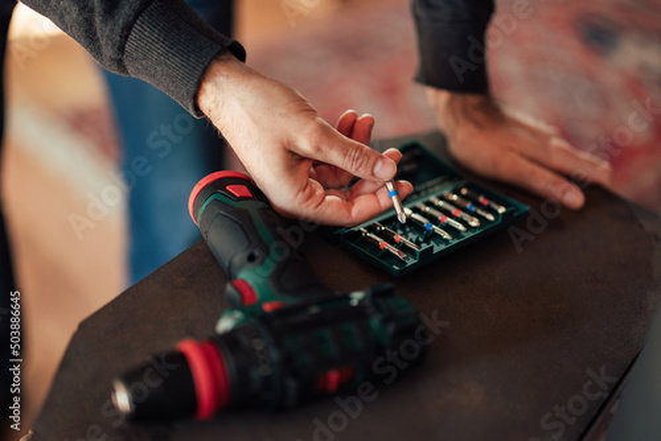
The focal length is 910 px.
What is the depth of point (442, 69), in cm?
78.7
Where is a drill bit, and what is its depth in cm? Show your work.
Pixel: (439, 215)
Edge pixels: (417, 203), (464, 230)
Size in pixels = √((464 - 417)² + (230 - 203)²) = 54 px
True size ≈ 3.9 cm
Depth = focal length · true size / size in pixels = 910 · 3.9 / 54 = 65.7 cm
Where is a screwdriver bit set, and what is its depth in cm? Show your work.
Pixel: (427, 217)
Edge pixels: (343, 246), (504, 196)
Size in pixels = √((504 - 343)² + (246 - 196)²) = 169 px
True size ≈ 12.1 cm
Depth = focal length · true size / size in pixels = 910 · 12.1 / 169 = 65.2 cm
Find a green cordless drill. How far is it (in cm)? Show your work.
Pixel: (266, 322)
Edge pixels: (115, 383), (388, 285)
Size in pixels = √((388 - 115)² + (383 - 285)²) = 290 px
True size ≈ 16.5 cm
Depth = focal length · true size / size in pixels = 910 · 16.5 / 290 = 51.8 cm
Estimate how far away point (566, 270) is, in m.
0.650
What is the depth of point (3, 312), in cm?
84.6
